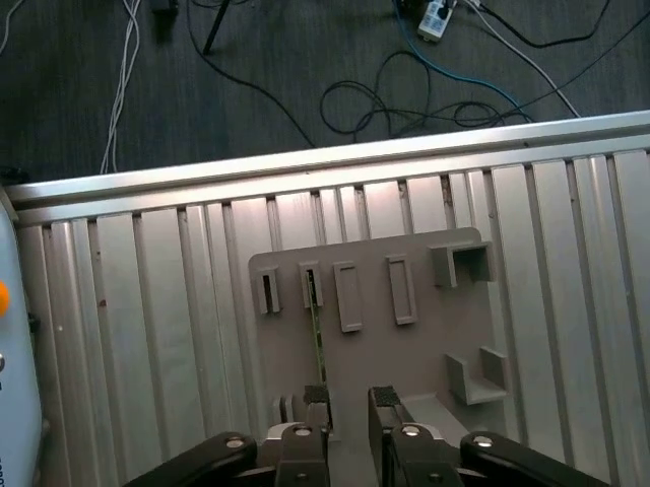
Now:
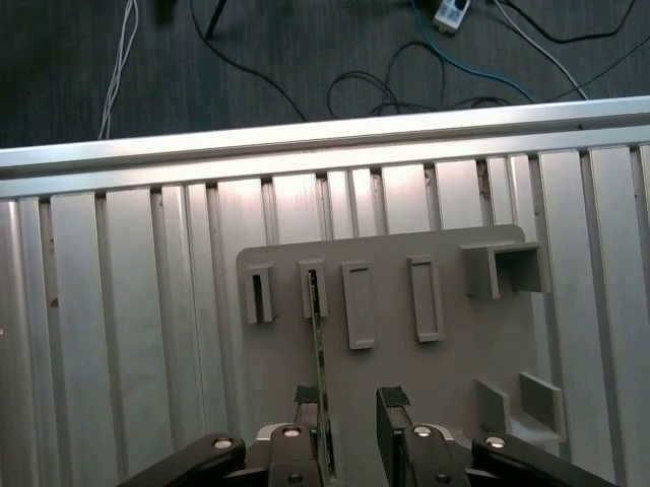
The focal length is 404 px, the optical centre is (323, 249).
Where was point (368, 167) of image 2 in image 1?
[352, 185]
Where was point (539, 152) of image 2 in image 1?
[492, 167]
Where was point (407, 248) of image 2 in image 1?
[386, 249]
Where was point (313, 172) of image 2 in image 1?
[308, 191]
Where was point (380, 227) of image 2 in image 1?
[364, 233]
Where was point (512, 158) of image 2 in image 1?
[469, 173]
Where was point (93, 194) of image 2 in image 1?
[131, 214]
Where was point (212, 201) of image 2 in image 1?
[227, 216]
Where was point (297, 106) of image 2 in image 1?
[292, 116]
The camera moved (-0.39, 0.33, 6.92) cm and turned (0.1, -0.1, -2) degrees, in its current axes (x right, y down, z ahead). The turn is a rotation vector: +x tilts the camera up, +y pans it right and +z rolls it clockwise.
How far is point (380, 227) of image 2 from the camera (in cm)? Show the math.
In image 1: (364, 233)
Lens distortion: small
Corrected for the turn = (364, 233) rotated by (-0.1, 0.1, 2) degrees = (365, 235)
Disparity in x = 365 - 380 = -15 px
Pixels from centre = 365 - 323 = 42 px
Depth = (focal length * move right - pixels from centre * move ahead) / disparity = (404 * (-0.39) - 42 * 6.92) / (-15) = (-157.56 - 290.64) / (-15) = -448.2 / (-15) = 29.9 cm
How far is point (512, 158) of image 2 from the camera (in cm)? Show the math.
In image 1: (469, 173)
Lens distortion: small
Corrected for the turn = (469, 173) rotated by (-0.1, 0.1, 2) degrees = (472, 179)
Disparity in x = 472 - 512 = -40 px
Pixels from centre = 472 - 323 = 149 px
Depth = (focal length * move right - pixels from centre * move ahead) / disparity = (404 * (-0.39) - 149 * 6.92) / (-40) = (-157.56 - 1031.08) / (-40) = -1188.64 / (-40) = 29.7 cm
